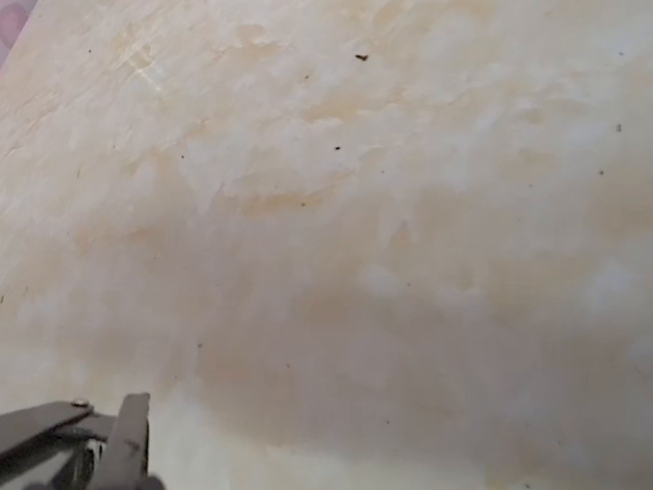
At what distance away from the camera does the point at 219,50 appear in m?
0.44

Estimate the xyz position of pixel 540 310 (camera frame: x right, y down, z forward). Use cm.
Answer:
(6.5, 1.8, 26.6)

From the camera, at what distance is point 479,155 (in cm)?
30.6

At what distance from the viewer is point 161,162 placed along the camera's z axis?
41.6 cm

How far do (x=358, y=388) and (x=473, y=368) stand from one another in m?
0.04

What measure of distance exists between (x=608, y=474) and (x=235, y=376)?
0.14 metres

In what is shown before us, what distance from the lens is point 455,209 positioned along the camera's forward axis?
11.79 inches

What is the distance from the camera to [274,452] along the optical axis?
0.28m

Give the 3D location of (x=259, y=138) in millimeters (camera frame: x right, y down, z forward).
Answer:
(-37, -55, 379)

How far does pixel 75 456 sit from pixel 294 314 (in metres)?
0.18

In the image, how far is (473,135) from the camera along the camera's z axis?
312 millimetres

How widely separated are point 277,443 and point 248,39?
0.24 metres

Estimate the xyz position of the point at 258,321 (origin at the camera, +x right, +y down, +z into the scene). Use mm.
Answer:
(-33, 33, 319)

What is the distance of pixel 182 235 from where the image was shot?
0.37m

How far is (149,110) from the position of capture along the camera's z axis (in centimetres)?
45.4

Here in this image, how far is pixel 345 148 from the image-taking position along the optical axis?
0.34m

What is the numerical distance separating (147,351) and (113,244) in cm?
8.5

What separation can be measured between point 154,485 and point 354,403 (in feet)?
0.62
